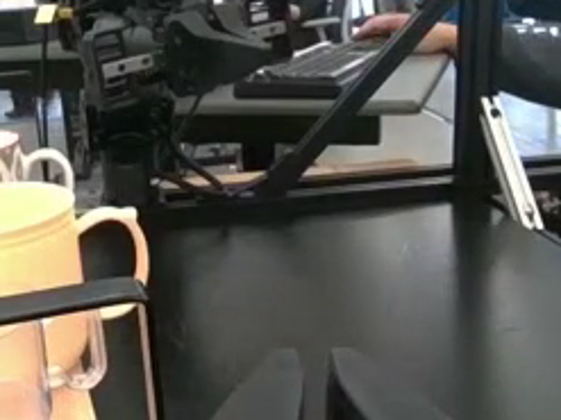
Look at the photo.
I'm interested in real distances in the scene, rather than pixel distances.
Please compute the straight-line distance between the spot at (464, 250) and the spot at (5, 144).

403 mm.

If you measured from the camera, would the spot at (5, 144) or the spot at (396, 250) be closer?

The spot at (5, 144).

How far is the spot at (464, 250) from me, looking through this camera?

656 mm.

Is the gap between the camera and the spot at (398, 244) smaller than 280 mm? (Y/N)

N.

Pick the nearer of the spot at (437, 5) and the spot at (55, 205).

The spot at (55, 205).

Check whether the distance from the camera to the spot at (528, 228) is below 300 mm. (Y/N)

N.

How far off is the spot at (528, 228) from the spot at (396, 250)?

136 mm.

